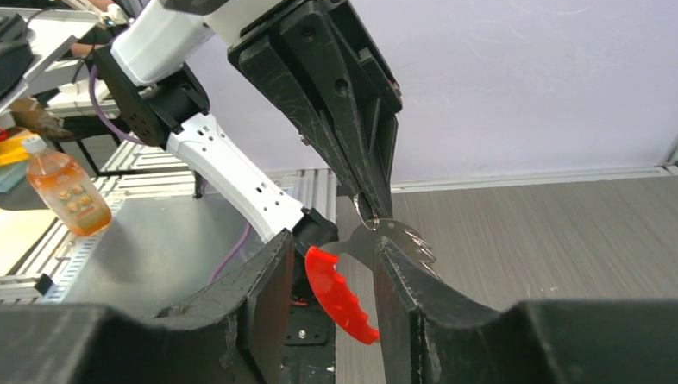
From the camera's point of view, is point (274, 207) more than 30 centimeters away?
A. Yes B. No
A. Yes
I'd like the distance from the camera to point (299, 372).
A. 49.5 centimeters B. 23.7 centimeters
A. 49.5 centimeters
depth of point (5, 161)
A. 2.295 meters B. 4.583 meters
A. 2.295 meters
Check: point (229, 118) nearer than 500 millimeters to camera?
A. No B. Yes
A. No
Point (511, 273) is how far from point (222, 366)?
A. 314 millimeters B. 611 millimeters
B. 611 millimeters
